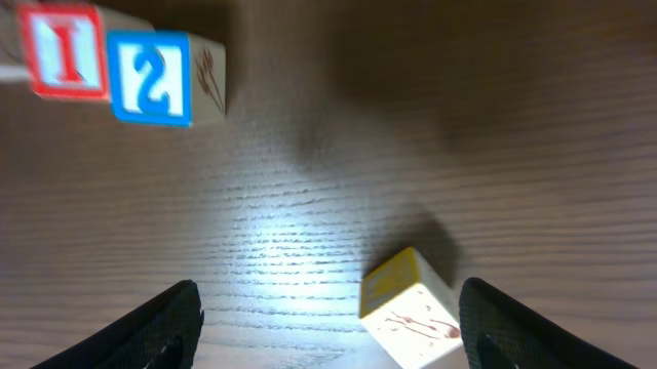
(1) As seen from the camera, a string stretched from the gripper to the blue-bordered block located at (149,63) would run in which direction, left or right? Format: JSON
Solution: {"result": "left"}
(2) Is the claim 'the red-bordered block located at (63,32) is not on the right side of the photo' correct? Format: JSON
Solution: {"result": "yes"}
